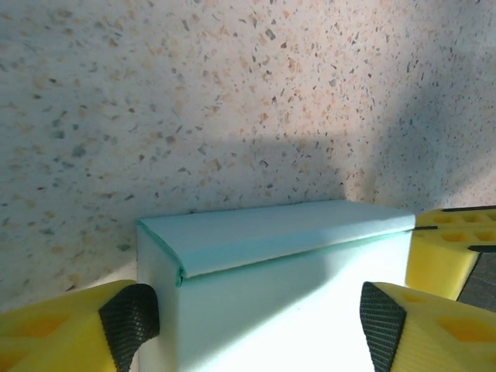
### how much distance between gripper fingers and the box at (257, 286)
around 1 centimeter

